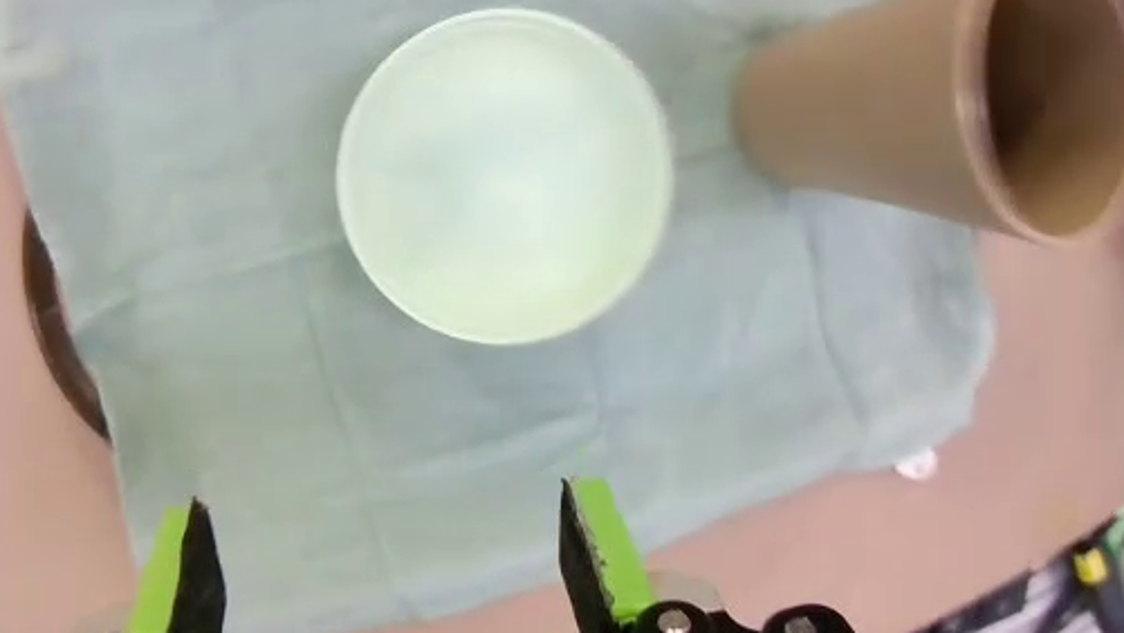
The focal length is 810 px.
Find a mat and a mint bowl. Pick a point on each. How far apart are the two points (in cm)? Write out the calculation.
Mat: at (158, 79), depth: about 30.6 cm
Mint bowl: at (505, 176), depth: about 30.2 cm
Gap across the image: about 14.4 cm
Depth gap = 30.6 - 30.2 = 0.4 cm
Distance = sqrt(gap across the image^2 + depth gap^2) = sqrt(14.4^2 + 0.4^2) = 14.4 cm
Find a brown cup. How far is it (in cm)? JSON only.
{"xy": [923, 93], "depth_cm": 18.5}
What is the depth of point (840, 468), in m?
0.36
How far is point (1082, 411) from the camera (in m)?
0.38
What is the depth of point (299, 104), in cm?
31.5
